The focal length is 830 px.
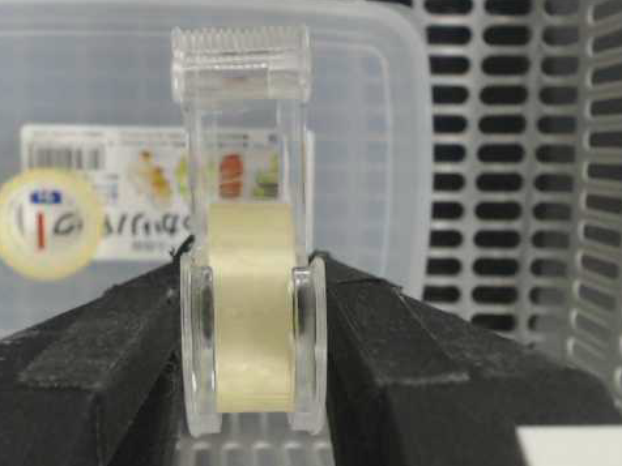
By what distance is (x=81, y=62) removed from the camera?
320 millimetres

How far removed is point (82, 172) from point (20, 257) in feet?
0.134

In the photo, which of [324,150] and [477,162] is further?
[477,162]

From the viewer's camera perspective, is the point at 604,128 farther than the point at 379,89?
Yes

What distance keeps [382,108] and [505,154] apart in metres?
0.117

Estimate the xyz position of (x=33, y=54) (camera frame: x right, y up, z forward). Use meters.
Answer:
(-0.107, 0.069, 0.317)

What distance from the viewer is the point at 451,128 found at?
16.73 inches

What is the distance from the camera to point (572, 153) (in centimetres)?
42.0

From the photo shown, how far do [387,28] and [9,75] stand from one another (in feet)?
0.488

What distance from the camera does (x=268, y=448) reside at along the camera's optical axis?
15.65 inches

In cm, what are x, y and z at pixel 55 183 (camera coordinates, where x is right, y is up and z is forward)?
(-9.7, 1.9, 31.1)

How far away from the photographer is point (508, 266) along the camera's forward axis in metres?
0.437

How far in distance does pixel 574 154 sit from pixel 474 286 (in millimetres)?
83

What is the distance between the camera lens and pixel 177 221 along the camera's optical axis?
0.331 metres

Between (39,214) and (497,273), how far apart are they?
9.24 inches

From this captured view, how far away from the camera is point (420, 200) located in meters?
0.342

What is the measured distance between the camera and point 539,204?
17.21 inches

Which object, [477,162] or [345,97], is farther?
[477,162]

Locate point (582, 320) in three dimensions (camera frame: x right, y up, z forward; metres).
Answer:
(0.132, -0.043, 0.413)

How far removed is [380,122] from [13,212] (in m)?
0.149

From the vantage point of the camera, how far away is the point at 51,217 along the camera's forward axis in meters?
0.325
